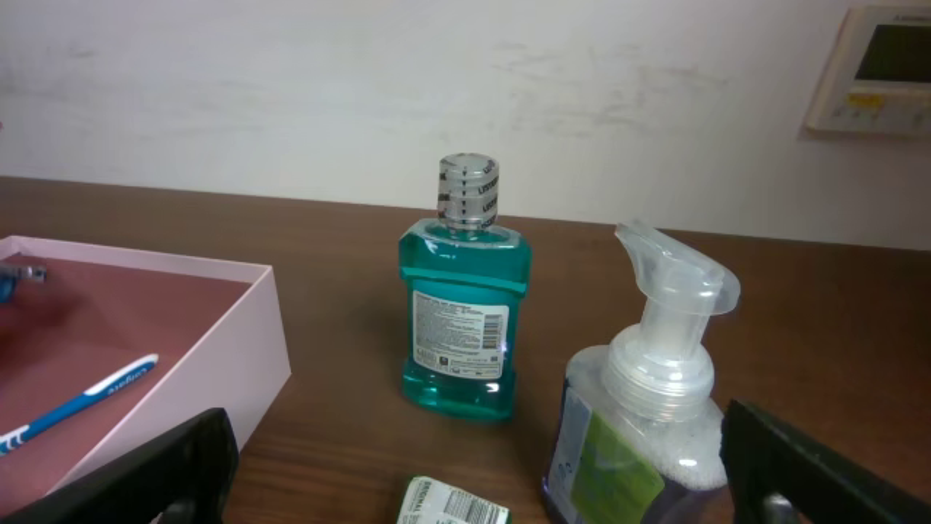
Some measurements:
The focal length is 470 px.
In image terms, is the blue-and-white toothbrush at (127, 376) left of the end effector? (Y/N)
Y
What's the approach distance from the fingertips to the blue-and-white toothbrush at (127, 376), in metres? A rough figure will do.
0.19 m
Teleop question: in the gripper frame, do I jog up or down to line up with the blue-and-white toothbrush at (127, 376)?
down
